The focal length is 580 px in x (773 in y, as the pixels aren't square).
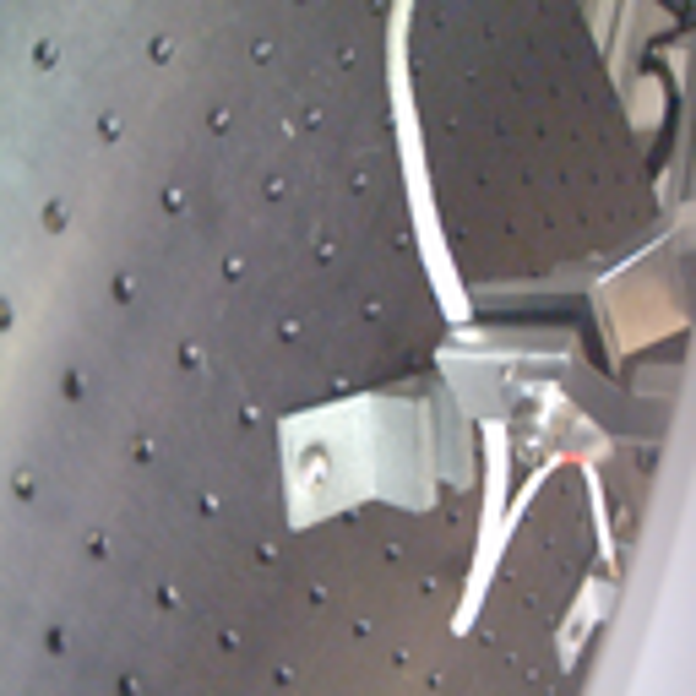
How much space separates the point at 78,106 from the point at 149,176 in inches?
1.01

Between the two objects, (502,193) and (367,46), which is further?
(502,193)

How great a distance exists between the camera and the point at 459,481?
0.20m

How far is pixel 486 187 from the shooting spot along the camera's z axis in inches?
9.63

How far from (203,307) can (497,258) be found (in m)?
0.14

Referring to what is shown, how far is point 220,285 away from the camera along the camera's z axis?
0.17 metres

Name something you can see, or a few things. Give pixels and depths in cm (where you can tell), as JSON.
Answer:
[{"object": "fixture", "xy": [367, 454], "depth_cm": 20.3}, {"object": "cable", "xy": [415, 165]}]

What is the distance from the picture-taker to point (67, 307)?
14.4 centimetres

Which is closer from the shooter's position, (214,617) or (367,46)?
(214,617)

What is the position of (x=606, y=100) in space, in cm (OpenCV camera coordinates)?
(15.7, -11.4, 31.3)

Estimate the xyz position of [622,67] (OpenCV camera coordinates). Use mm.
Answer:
(373, -286, 685)

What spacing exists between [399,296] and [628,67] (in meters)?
0.66

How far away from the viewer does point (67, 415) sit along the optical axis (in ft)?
0.47

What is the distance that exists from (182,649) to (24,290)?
0.301 feet

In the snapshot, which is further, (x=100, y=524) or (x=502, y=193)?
(x=502, y=193)

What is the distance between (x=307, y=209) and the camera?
0.19m

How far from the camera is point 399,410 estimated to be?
0.19m

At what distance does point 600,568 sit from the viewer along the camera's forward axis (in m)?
0.31
